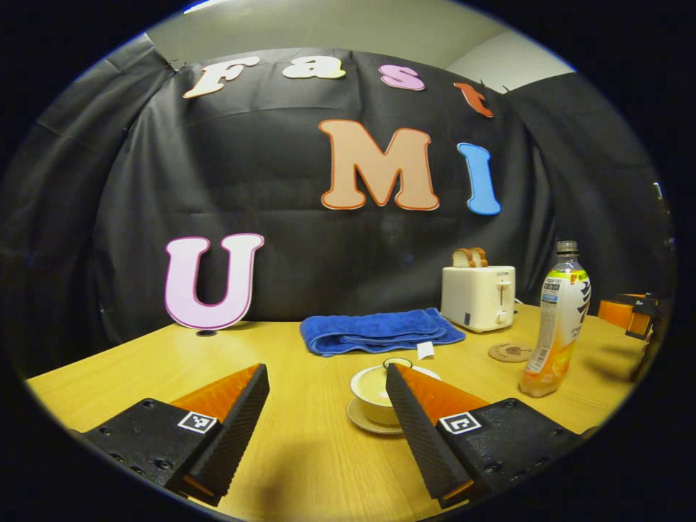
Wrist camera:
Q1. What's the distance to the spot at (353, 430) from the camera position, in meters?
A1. About 0.184 meters.

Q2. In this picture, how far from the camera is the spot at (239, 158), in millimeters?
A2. About 617 millimeters.

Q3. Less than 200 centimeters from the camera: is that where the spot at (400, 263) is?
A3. Yes.

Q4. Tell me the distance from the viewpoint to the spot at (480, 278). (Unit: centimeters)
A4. About 49.5 centimeters.

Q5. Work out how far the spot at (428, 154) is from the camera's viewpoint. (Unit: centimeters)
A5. About 69.0 centimeters.

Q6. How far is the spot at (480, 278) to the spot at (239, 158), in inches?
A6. About 31.1 inches.

